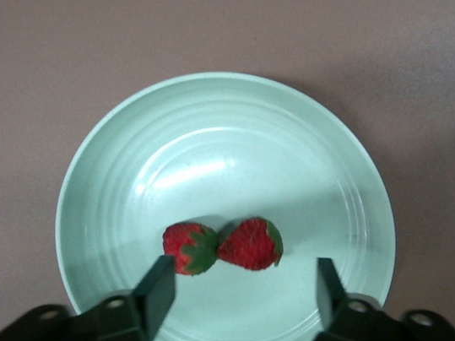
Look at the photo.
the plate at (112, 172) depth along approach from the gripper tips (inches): 1.7
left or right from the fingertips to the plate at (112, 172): left
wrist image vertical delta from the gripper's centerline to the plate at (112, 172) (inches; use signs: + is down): -2.0
